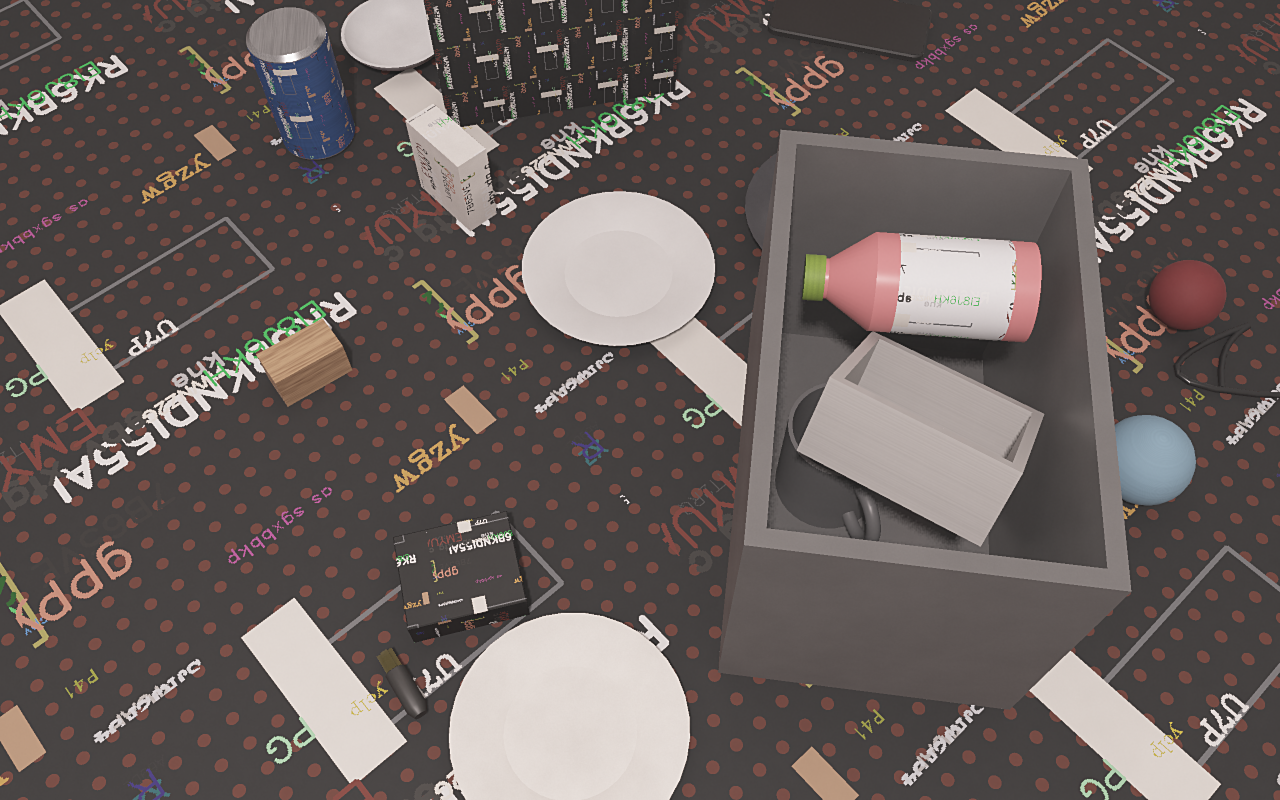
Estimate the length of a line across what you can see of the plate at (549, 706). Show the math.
Physical span: about 15.6 cm
Opposite edges: (453, 706), (686, 706)
Apparent span = 686 - 453 = 233 px
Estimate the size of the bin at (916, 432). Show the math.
Physical span: about 11.8 cm
Opposite edges: (826, 387), (1016, 482)
Apparent span = sqrt((1016 - 826)^2 + (482 - 387)^2) = 212 px
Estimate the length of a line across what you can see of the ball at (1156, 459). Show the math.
Physical span: about 6.4 cm
Opposite edges: (1152, 415), (1161, 503)
Apparent span = sqrt((1161 - 1152)^2 + (503 - 415)^2) = 88 px
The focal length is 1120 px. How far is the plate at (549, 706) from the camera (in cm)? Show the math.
Distance from the camera = focal length * physical span / apparent span = 1120 * 15.6 / 233 = 75.0 cm
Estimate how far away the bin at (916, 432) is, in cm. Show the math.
Distance from the camera = focal length * physical span / apparent span = 1120 * 11.8 / 212 = 62.3 cm
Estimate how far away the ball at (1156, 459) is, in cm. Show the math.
Distance from the camera = focal length * physical span / apparent span = 1120 * 6.4 / 88 = 81.5 cm
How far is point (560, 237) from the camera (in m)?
0.963
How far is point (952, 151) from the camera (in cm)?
73.4
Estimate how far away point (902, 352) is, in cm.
72.6
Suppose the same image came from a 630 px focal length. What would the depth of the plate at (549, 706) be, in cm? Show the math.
Distance from the camera = focal length * physical span / apparent span = 630 * 15.6 / 233 = 42.2 cm
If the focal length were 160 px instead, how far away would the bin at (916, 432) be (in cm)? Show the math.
Distance from the camera = focal length * physical span / apparent span = 160 * 11.8 / 212 = 8.9 cm
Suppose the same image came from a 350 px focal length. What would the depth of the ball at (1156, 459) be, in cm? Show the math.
Distance from the camera = focal length * physical span / apparent span = 350 * 6.4 / 88 = 25.5 cm
